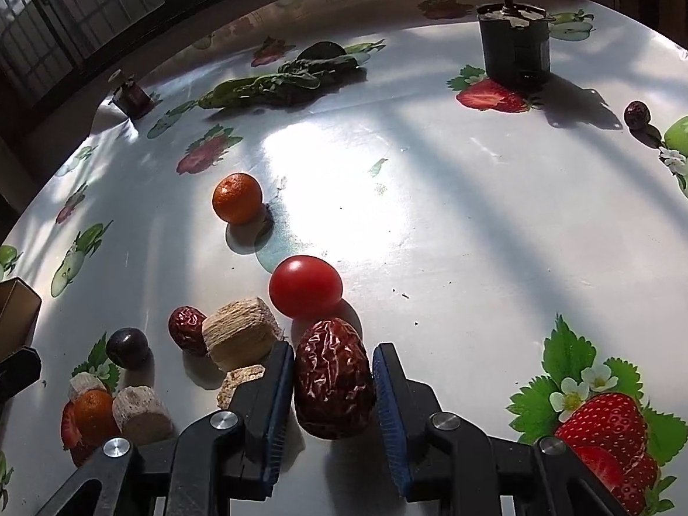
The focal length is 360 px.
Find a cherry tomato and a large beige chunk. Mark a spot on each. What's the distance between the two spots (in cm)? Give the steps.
Cherry tomato: pixel (304, 283), depth ≈ 15.3 cm
Large beige chunk: pixel (141, 418), depth ≈ 13.7 cm
Offset in the image plane ≈ 9.8 cm
Depth offset = 15.3 - 13.7 = 1.6 cm
Straight-line distance = sqrt(offset in the image plane^2 + depth offset^2) = sqrt(9.8^2 + 1.6^2) = 9.9 cm
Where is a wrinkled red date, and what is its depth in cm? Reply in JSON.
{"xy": [333, 394], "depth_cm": 10.7}
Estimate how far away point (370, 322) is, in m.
0.157
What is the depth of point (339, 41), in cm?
42.2
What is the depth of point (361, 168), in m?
0.227
